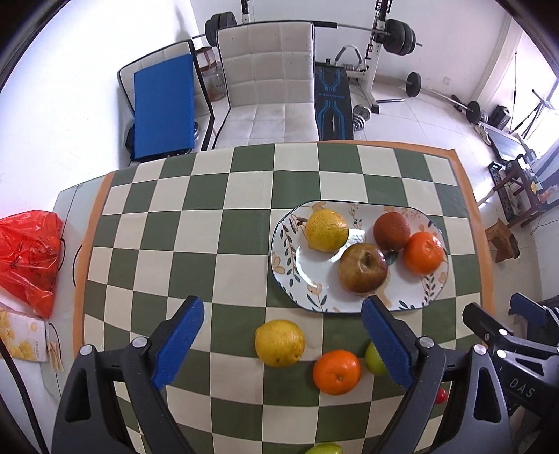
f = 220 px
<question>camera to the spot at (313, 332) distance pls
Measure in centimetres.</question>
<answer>About 26.5cm.</answer>
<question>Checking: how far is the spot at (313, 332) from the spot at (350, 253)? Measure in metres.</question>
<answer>About 0.118m.</answer>
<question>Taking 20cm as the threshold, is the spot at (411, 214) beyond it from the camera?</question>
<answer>Yes.</answer>
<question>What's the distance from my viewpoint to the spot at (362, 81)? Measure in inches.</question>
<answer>About 56.7in.</answer>
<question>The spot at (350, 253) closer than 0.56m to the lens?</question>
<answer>Yes.</answer>
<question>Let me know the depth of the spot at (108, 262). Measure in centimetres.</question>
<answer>About 31.5cm.</answer>
